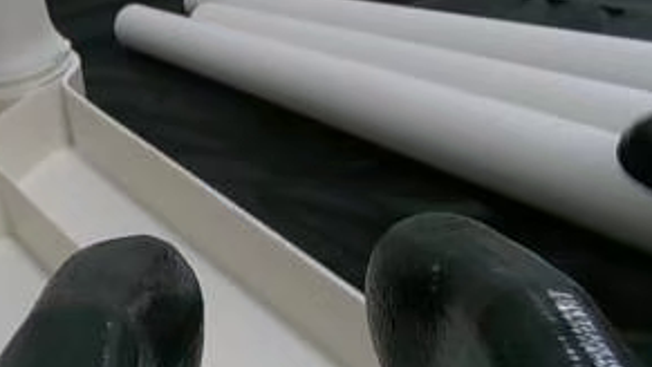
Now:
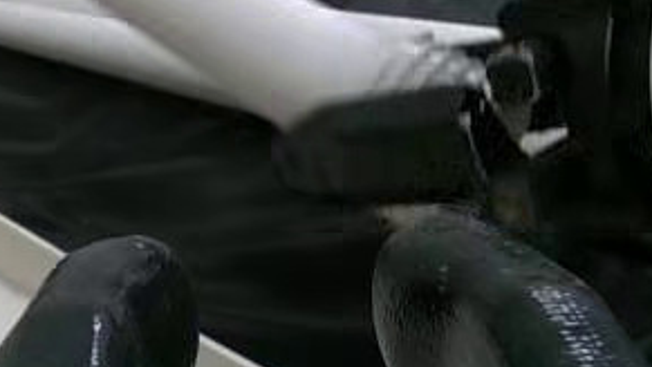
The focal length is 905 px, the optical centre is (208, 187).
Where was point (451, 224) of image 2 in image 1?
on the gripper
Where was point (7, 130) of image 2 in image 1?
[232, 124]
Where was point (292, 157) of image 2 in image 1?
moved
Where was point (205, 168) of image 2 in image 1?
[436, 182]
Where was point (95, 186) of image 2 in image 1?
[319, 188]
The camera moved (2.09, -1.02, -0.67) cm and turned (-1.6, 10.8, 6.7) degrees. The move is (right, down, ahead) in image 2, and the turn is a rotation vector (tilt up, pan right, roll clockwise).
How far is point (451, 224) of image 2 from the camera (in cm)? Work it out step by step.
Match in image 1: it moves with the camera, so can't triangulate
Estimated depth ≈ 9.1 cm
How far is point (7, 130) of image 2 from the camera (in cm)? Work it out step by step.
Match in image 1: (232, 124)
Lens distortion: small
Without the rotation = (232, 124) rotated by (1.6, -10.8, -6.7) degrees = (51, 105)
Disparity in x = 51 − 7 = 44 px
Pixels from centre = 51 − 208 = -157 px
Depth = (focal length × move right − pixels from centre × move ahead) ÷ disparity = (905 × 2.09 − (-157) × (-0.67)) ÷ 44 = (1891.45 − 105.19) ÷ 44 = 1786.26 ÷ 44 = 40.6 cm
